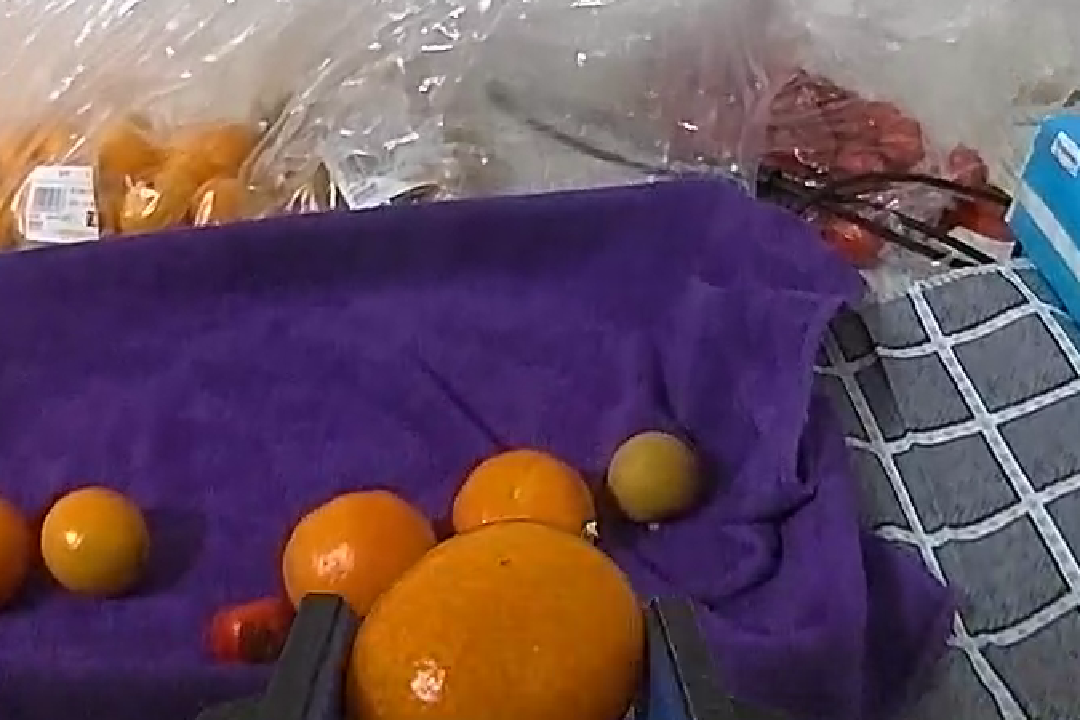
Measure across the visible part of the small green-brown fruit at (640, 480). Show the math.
Real size ≈ 2.8 cm
Edge pixels: (607, 492), (698, 462)
Size in the image = √((698 − 607)² + (492 − 462)²) = 96 px
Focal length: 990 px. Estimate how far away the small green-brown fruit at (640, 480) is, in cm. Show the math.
Depth = focal length × real size / size in the image = 990 × 2.8 / 96 = 28.9 cm
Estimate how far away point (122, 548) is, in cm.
28.2
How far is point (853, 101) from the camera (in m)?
0.422
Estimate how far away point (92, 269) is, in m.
0.385
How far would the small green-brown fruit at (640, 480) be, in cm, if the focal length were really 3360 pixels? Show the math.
Depth = focal length × real size / size in the image = 3360 × 2.8 / 96 = 98.0 cm
